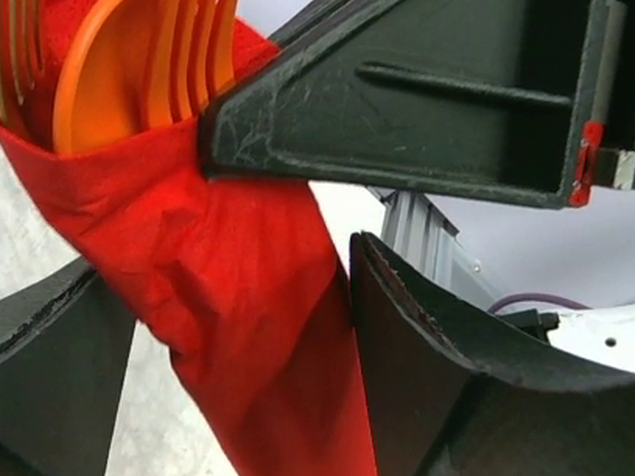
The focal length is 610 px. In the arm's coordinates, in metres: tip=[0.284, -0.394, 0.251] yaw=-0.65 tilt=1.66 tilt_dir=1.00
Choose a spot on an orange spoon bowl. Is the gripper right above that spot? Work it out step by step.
Orange spoon bowl: at (95, 106)
Spot straight below the gripper: (247, 242)
Error right in the picture ≈ -0.053 m
Error up in the picture ≈ -0.019 m (measured parallel to the ground, though from here the point appears above the landing spot)
Picture right, in the arm's axes = (cos(yaw), sin(yaw)) = (cos(-0.65), sin(-0.65)) = (0.796, -0.605)
Picture up, in the arm's axes = (-sin(yaw), cos(yaw)) = (0.605, 0.796)
Move = error right · picture right + error up · picture up = -0.053 · (0.796, -0.605) + (-0.019) · (0.605, 0.796) = (-0.054, 0.017) m
Goal = tip + move = (0.284, -0.394) + (-0.054, 0.017) = (0.230, -0.377) m
Length of the move = √((-0.054)² + 0.017²) = 0.057 m
Lined up (within 0.02 m)? 0.057 ≥ 0.02, so no
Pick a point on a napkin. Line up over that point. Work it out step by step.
Napkin: at (228, 265)
Spot straight below the gripper: (247, 242)
Error right in the picture ≈ -0.014 m
Error up in the picture ≈ -0.022 m
Picture right, in the arm's axes = (cos(yaw), sin(yaw)) = (cos(-0.65), sin(-0.65)) = (0.796, -0.605)
Picture up, in the arm's axes = (-sin(yaw), cos(yaw)) = (0.605, 0.796)
Move = error right · picture right + error up · picture up = -0.014 · (0.796, -0.605) + (-0.022) · (0.605, 0.796) = (-0.024, -0.009) m
Goal = tip + move = (0.284, -0.394) + (-0.024, -0.009) = (0.260, -0.403) m
Length of the move = √((-0.024)² + (-0.009)²) = 0.026 m
Lined up before the move (within 0.02 m)? 0.026 ≥ 0.02, so no
